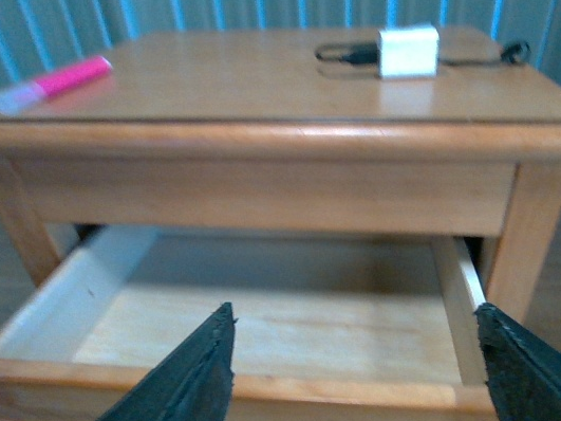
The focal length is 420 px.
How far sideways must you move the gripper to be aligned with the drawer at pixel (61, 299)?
Just about 22.4 centimeters to the left.
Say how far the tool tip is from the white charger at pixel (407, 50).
roughly 30.8 centimeters
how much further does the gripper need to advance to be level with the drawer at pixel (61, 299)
About 19.8 centimeters.
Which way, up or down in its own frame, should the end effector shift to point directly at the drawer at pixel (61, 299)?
Shift down.
